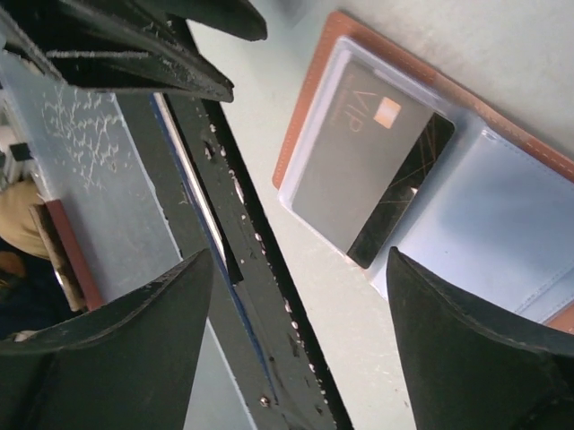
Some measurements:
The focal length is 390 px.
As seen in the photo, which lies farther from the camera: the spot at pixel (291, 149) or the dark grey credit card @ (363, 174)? Looks like the spot at pixel (291, 149).
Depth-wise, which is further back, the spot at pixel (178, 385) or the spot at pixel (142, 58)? The spot at pixel (142, 58), I'd say.
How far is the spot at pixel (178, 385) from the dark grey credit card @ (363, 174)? approx 11.3 cm
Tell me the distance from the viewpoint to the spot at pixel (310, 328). Depth: 26.3 cm.
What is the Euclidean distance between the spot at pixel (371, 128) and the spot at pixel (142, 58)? Just about 10.6 cm.
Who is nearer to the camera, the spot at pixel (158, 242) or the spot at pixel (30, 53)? The spot at pixel (30, 53).
